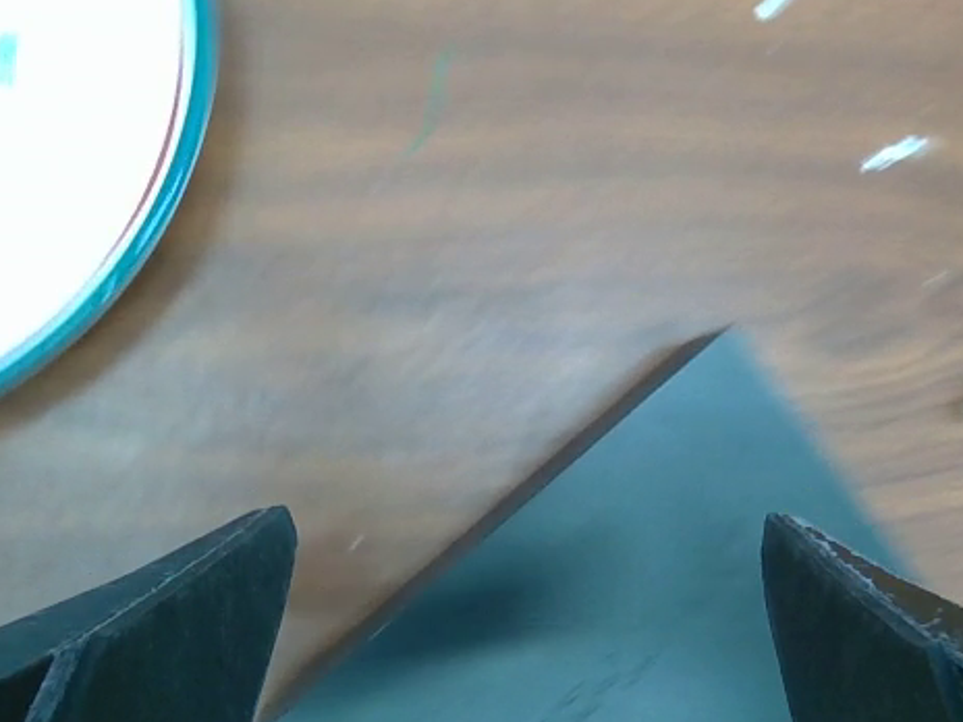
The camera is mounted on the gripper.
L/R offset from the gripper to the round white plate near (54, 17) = Left 11.8 centimetres
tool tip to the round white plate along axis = 12.2 centimetres
